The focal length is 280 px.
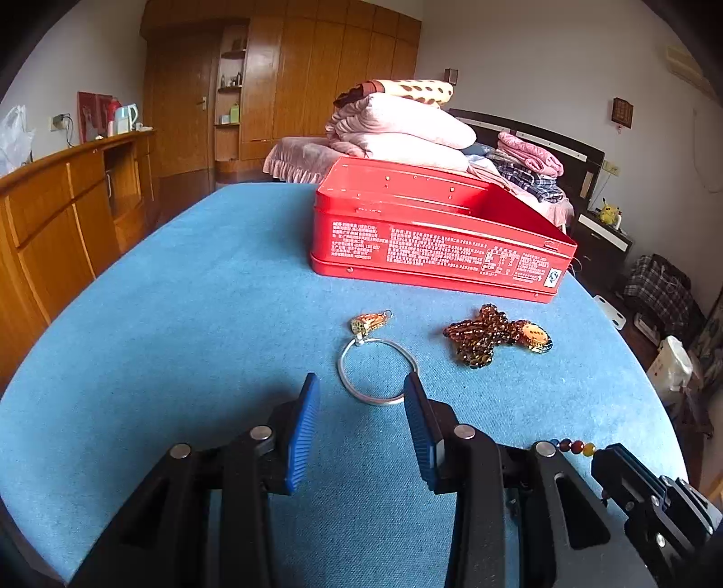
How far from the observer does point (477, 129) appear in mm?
2419

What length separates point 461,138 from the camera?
1163 millimetres

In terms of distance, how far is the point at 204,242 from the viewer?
10.09 inches

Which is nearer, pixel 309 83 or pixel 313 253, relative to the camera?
pixel 313 253

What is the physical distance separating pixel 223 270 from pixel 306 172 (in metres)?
1.40

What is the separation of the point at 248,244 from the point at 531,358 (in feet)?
0.89

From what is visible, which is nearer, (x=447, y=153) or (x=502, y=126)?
(x=447, y=153)

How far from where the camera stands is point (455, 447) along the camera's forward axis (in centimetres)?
7.1

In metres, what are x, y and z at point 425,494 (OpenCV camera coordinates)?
(0.028, 0.082, 0.100)

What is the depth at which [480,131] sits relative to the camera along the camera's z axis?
2392 mm

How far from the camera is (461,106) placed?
2479 millimetres

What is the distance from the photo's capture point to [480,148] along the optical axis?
2.14 metres

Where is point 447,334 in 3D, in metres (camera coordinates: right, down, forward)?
(0.055, 0.017, 0.172)

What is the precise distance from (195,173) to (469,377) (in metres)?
3.92

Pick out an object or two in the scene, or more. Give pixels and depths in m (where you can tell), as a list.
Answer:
- wooden sideboard (68, 213)
- gold charm (368, 322): 0.177 m
- amber bead necklace (488, 337)
- open red tin box (434, 235): 0.202 m
- silver bangle (377, 373)

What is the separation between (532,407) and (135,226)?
5.637ft

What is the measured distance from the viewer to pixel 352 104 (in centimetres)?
102.7
